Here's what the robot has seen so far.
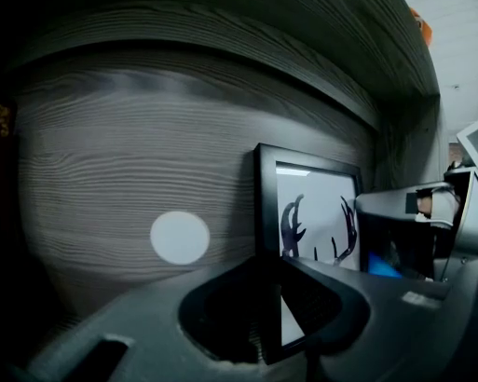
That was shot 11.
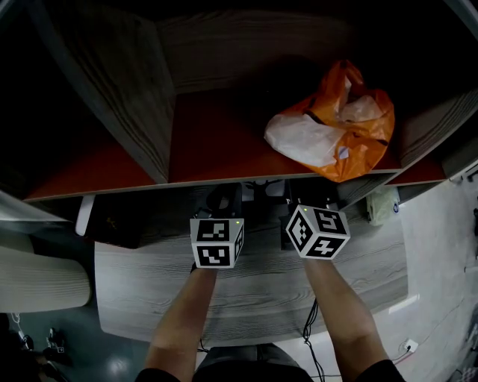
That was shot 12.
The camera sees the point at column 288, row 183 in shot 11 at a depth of 4.6 inches.
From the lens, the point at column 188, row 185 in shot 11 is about 4.5 inches away.
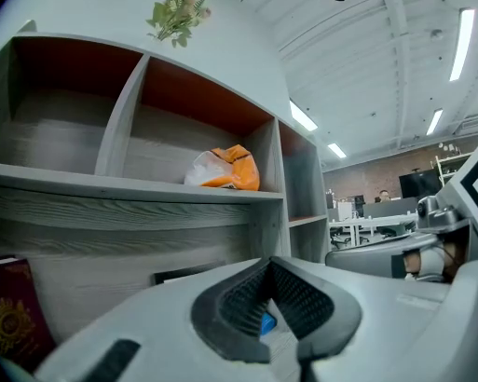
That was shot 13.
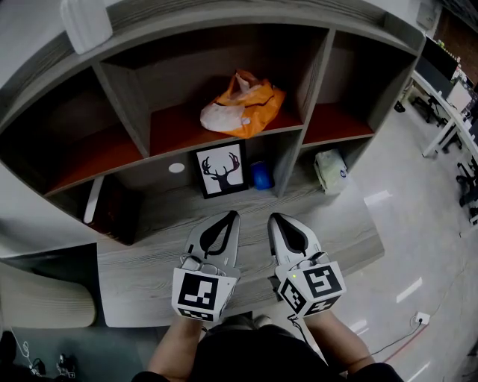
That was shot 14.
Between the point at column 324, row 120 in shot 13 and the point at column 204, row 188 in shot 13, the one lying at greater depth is the point at column 324, row 120 in shot 13.
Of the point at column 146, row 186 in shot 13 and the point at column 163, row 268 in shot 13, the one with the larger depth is the point at column 163, row 268 in shot 13.
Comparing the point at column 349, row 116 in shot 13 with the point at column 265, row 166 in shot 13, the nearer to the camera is the point at column 265, row 166 in shot 13.
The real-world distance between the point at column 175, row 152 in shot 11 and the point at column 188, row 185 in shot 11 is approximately 1.1 inches.
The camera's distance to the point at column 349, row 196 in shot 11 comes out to 5.0 inches.
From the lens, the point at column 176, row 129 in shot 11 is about 4.2 inches away.
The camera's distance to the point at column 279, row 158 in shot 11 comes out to 4.5 inches.
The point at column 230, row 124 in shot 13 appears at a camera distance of 14.4 inches.
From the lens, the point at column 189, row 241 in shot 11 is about 4.7 inches away.
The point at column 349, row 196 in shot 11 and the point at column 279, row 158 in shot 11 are 3.8 inches apart.
